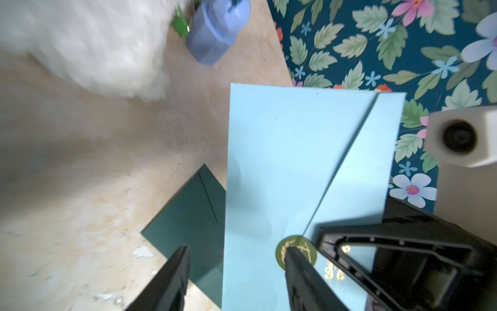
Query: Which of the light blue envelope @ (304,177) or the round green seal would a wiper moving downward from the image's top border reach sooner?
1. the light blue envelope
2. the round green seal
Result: 1
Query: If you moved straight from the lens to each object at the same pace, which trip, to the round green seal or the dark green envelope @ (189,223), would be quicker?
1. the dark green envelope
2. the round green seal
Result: 2
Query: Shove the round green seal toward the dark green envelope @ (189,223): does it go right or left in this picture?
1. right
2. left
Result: 2
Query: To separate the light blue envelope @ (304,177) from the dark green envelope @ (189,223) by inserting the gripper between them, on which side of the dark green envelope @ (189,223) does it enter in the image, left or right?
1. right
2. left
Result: 1
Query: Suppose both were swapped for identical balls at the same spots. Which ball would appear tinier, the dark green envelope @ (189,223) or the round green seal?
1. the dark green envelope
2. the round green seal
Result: 1
